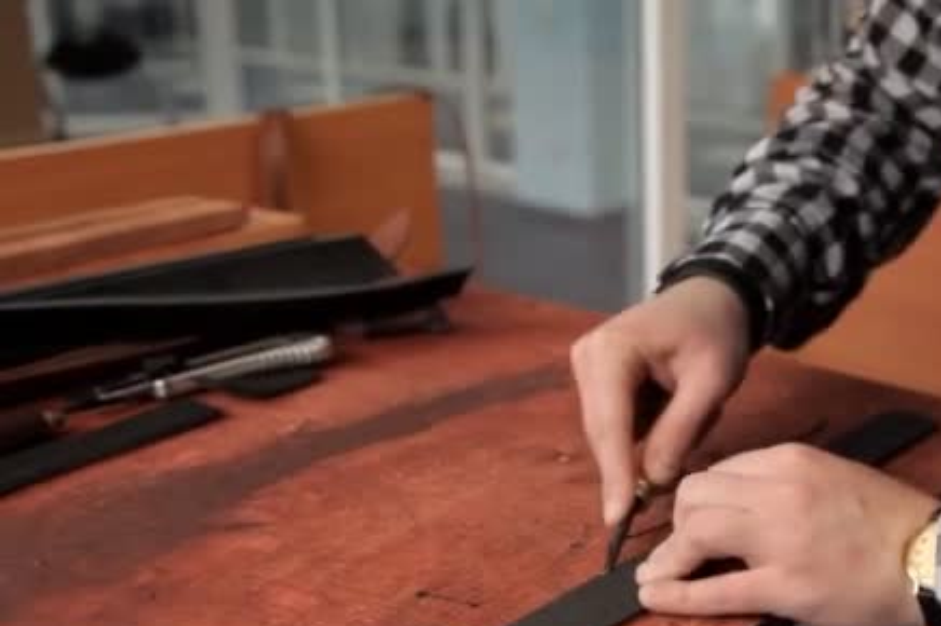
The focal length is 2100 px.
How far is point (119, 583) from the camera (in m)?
1.006
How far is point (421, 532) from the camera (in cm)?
104.9
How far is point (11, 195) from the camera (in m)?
1.370
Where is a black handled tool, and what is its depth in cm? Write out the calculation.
Location: (644, 488)
Edge pixels: (614, 568), (655, 383)
Size in pixels = √((655 − 614)² + (568 − 383)²) = 189 px
Actual size ≈ 10.4 cm
Depth = focal length × actual size ÷ size in pixels = 2100 × 10.4 ÷ 189 = 115.6 cm
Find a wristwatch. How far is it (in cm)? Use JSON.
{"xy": [926, 575], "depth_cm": 96.7}
